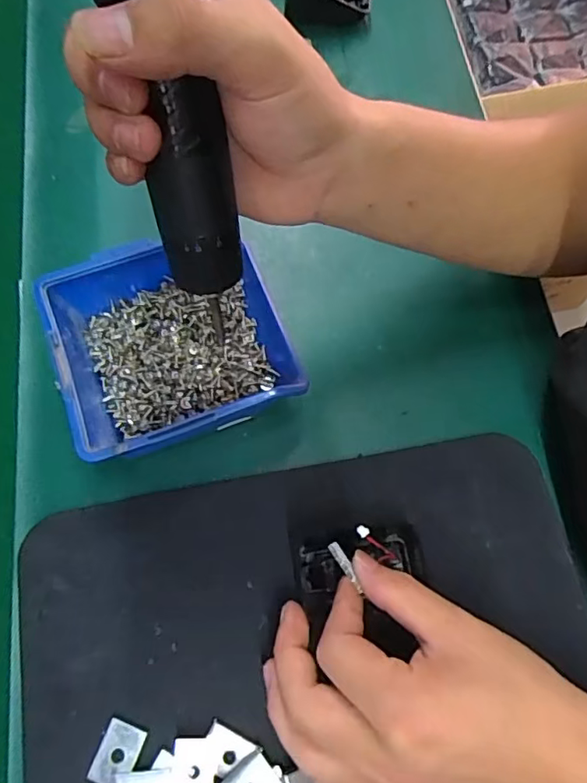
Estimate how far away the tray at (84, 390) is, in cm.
32.0
